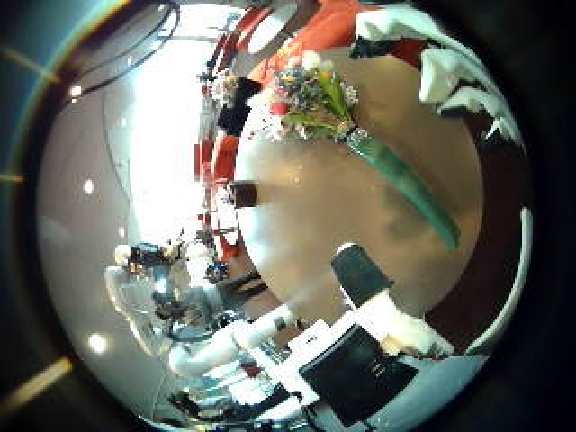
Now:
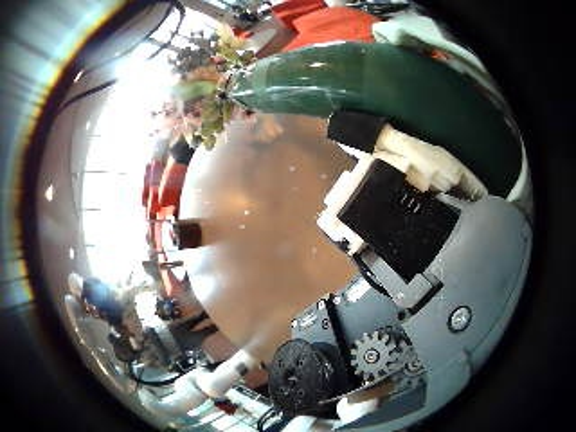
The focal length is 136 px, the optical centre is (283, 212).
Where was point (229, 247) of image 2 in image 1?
[285, 204]
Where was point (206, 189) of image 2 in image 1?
[261, 151]
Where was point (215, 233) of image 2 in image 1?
[271, 191]
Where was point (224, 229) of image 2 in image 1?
[280, 187]
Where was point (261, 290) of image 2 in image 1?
[313, 244]
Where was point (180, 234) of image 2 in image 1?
[237, 194]
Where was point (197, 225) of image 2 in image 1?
[252, 185]
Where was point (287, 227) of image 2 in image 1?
[343, 180]
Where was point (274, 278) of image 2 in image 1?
[327, 231]
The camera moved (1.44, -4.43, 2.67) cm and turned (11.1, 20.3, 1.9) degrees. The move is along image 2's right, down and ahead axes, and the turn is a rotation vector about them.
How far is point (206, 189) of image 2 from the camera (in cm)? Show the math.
In image 1: (261, 151)
Lens distortion: too large to triangulate
Depth by eye ≈ 43.3 cm
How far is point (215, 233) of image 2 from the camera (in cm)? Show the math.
In image 1: (271, 191)
Lens distortion: small
Without the rotation = (271, 191) rotated by (-11.1, -20.3, -1.9) degrees = (219, 218)
Disparity in y = 218 - 233 = -15 px
Pixels from centre = 218 - 212 = 6 px
Depth = (focal length × move down - pixels from centre × move ahead) / disparity = (136 × (-4.43) - 6 × 2.67) / (-15) = (-602.48 - 16.02) / (-15) = -618.5 / (-15) = 41.2 cm
